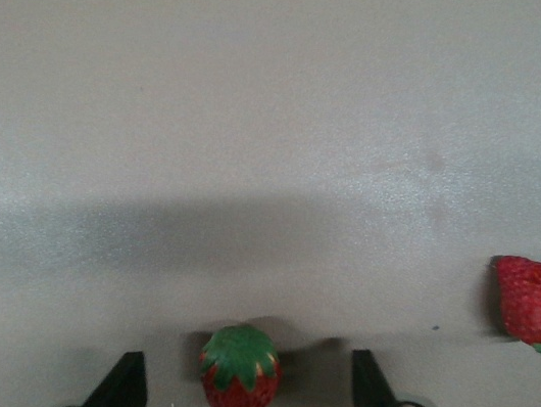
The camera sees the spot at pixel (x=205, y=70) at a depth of 167 millimeters.
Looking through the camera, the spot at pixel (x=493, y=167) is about 159 millimeters away.
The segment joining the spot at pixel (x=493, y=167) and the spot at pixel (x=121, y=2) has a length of 169 millimeters.
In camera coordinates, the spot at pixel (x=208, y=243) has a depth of 166 millimeters.
